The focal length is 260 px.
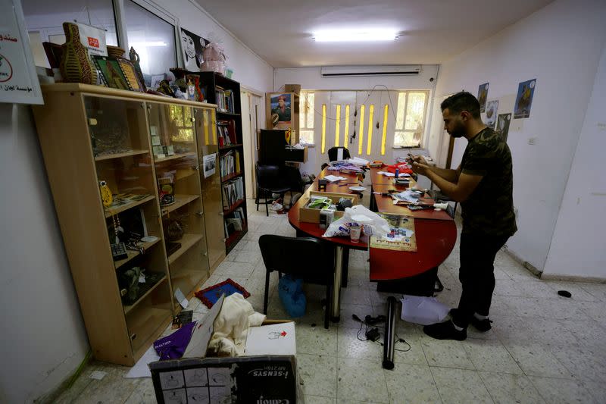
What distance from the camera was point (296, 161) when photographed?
5.62 m

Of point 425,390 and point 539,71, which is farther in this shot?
point 539,71

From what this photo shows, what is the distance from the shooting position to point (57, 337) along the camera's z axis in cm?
156

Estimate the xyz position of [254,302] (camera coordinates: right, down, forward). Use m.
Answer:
(-0.45, 0.93, 2.39)

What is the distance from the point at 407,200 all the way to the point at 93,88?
255 centimetres

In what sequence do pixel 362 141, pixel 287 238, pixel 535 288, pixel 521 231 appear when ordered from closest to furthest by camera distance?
pixel 287 238, pixel 535 288, pixel 521 231, pixel 362 141

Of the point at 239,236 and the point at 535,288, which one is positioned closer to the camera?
the point at 535,288

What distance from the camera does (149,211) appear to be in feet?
6.48

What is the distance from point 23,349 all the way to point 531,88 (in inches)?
194

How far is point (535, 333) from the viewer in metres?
2.03

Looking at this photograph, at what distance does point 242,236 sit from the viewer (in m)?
3.71

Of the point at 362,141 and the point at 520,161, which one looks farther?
the point at 362,141

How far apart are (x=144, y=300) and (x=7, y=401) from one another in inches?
35.1

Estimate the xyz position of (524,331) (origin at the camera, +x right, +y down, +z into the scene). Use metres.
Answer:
(1.76, 1.03, 2.06)

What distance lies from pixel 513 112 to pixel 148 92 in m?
4.11

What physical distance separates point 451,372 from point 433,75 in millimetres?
6295

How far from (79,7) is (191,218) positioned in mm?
1771

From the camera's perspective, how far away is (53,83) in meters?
1.32

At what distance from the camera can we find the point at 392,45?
4.48m

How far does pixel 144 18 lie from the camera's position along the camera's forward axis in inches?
90.3

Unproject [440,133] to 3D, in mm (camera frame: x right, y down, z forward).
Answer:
(3042, -1508, 5715)

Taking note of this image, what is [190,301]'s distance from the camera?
2396 mm

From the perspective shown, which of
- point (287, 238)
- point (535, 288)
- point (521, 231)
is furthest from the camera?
point (521, 231)
